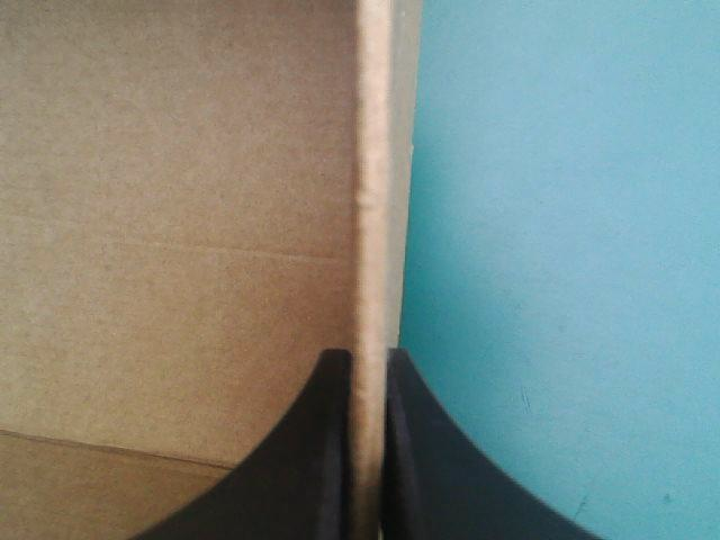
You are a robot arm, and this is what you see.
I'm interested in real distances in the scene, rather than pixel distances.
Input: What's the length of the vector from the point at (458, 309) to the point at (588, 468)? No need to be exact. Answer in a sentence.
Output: The point at (458, 309) and the point at (588, 468) sit about 10 cm from each other.
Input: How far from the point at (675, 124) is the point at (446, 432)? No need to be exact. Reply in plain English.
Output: Straight-line distance, the point at (446, 432) to the point at (675, 124): 24 cm.
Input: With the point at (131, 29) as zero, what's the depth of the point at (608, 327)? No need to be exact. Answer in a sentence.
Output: Relative to the camera, the point at (608, 327) is deeper than the point at (131, 29) by 9 cm.
